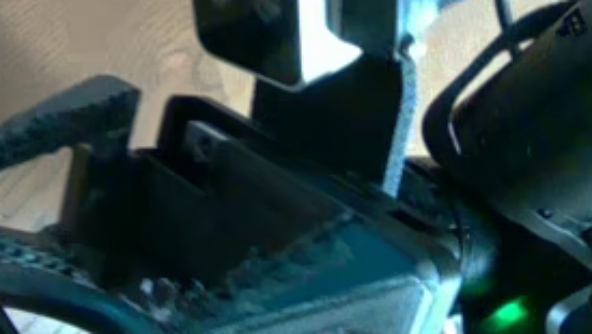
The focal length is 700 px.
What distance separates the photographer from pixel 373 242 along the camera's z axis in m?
0.142

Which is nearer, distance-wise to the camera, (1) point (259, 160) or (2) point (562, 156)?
(1) point (259, 160)

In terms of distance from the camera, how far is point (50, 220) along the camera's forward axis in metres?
0.492

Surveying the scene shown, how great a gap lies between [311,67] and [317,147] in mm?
31

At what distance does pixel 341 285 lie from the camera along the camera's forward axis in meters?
0.130

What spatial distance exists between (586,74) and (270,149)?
86 millimetres

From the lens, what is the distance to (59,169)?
1.685 ft

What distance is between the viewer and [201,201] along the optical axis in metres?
0.183

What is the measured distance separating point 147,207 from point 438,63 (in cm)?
71.1

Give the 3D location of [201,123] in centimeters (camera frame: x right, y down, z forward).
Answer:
(-2.7, -1.2, 19.6)

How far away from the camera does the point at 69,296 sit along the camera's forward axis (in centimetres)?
8.7

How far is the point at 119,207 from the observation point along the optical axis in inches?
7.83

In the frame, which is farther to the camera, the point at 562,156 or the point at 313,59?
the point at 562,156

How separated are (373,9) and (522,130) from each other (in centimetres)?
7.3

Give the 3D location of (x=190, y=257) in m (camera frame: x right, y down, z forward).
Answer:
(-0.029, 0.024, 0.186)

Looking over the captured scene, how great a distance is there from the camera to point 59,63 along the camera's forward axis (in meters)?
0.545

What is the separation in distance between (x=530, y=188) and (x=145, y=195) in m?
0.108

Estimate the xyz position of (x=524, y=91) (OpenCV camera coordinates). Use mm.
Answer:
(63, -21, 204)

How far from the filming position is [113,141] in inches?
7.65
